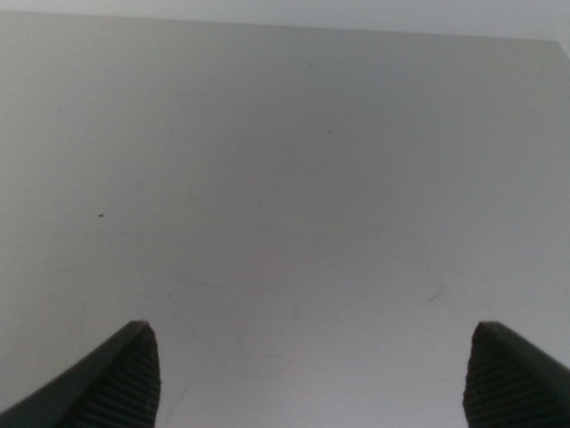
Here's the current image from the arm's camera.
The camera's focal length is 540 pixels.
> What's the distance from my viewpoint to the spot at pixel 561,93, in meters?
0.508 m
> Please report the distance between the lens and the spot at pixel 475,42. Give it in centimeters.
60.5 cm
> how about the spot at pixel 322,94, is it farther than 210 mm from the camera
yes
